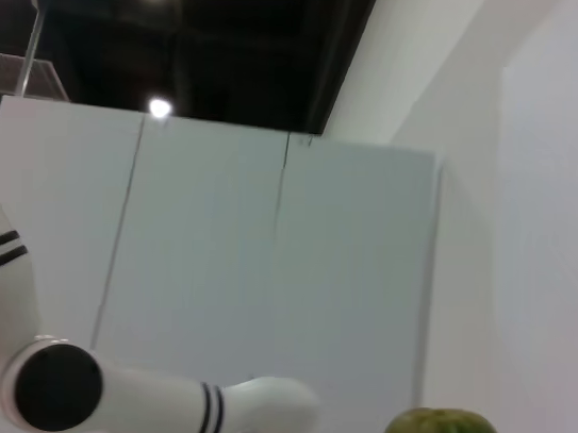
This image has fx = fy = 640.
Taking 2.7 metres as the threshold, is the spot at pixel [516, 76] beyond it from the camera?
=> no
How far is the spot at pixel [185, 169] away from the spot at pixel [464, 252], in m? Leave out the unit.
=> 0.67
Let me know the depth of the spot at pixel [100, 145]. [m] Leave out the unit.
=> 1.52
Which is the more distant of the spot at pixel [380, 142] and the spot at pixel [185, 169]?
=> spot at pixel [380, 142]
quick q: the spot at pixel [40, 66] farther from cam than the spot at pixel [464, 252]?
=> yes
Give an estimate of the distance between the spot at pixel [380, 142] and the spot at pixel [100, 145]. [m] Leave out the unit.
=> 1.11
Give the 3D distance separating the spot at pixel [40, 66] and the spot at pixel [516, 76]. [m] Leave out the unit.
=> 3.72
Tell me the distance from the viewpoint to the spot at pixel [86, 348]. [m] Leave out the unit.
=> 1.39
